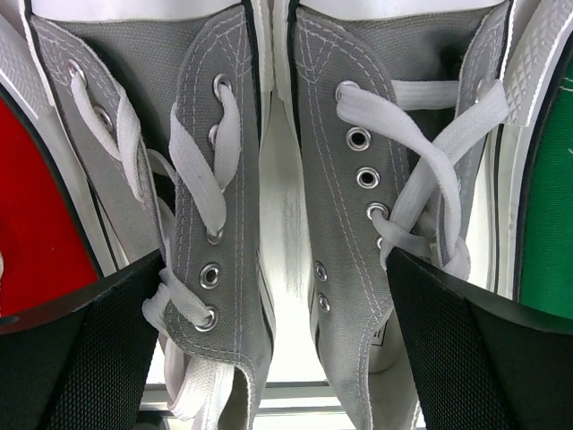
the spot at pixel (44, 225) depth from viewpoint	6 in.
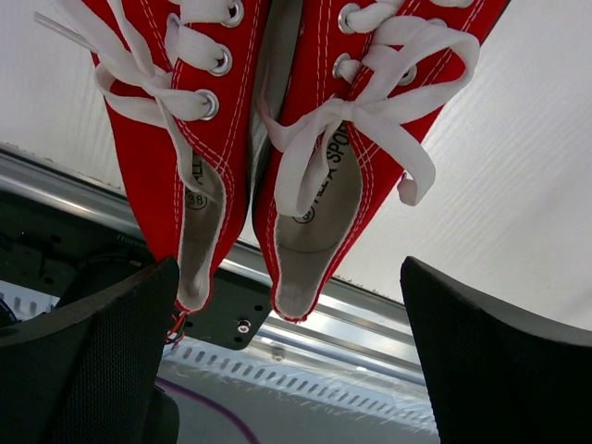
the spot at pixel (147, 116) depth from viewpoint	6 in.
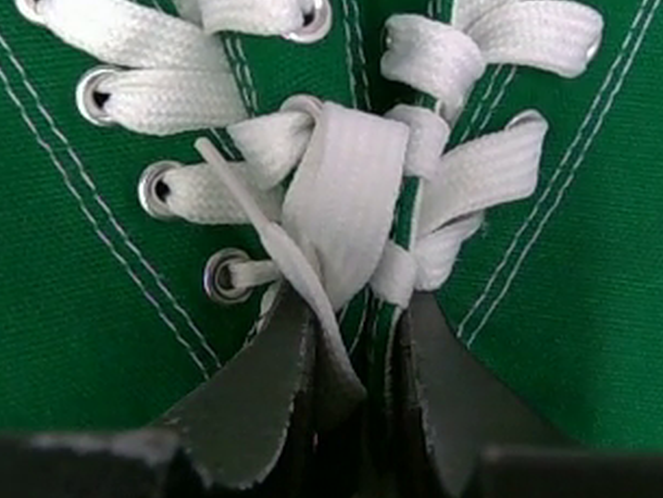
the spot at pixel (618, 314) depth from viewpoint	5 in.
